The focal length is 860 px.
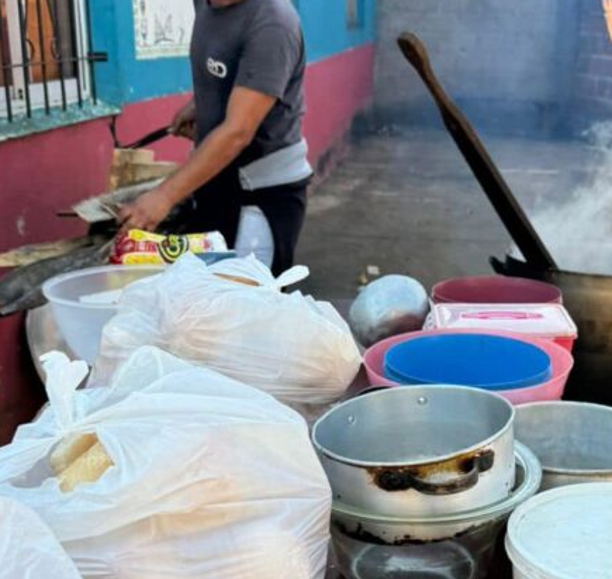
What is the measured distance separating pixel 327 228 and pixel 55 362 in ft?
20.3

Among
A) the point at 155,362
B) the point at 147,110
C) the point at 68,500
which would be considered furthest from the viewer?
the point at 147,110

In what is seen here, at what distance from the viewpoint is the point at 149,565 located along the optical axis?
90 cm

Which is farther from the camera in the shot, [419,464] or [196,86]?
[196,86]

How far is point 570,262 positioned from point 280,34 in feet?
3.91

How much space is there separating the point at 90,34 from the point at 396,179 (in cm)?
626

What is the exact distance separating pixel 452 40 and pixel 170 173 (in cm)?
1191

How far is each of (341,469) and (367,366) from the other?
1.64 ft

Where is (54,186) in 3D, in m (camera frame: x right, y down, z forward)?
(-0.88, -0.36, 3.17)

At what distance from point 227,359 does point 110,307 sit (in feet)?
1.33

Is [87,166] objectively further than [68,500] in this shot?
Yes

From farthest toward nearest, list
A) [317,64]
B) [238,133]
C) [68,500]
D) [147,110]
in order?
[317,64] → [147,110] → [238,133] → [68,500]

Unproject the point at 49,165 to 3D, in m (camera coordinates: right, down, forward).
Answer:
(-0.89, -0.43, 3.13)

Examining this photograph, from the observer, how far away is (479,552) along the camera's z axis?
1223mm

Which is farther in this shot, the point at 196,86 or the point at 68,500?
the point at 196,86

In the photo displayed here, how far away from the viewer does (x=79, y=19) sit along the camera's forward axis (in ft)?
11.6

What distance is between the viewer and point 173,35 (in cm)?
432

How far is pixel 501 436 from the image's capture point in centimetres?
110

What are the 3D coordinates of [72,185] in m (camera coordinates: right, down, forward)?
(-0.86, -0.38, 3.30)

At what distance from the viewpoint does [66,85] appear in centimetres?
344

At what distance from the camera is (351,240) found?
685 cm

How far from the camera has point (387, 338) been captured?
1.76m

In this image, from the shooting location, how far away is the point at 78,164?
334 cm
